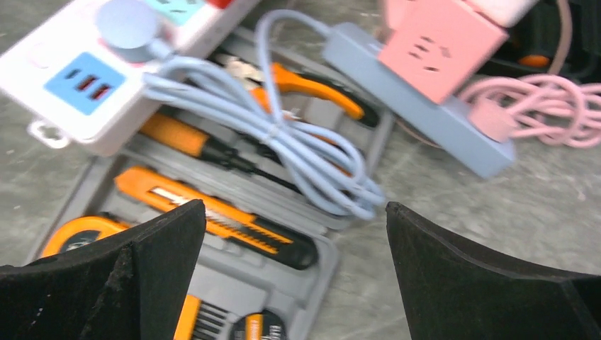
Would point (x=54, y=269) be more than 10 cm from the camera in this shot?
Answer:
no
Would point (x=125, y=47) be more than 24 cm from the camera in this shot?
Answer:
no
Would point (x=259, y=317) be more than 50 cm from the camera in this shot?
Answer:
no
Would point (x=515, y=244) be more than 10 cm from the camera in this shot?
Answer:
yes
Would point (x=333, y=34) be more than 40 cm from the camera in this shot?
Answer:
no
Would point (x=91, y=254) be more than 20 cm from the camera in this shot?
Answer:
no
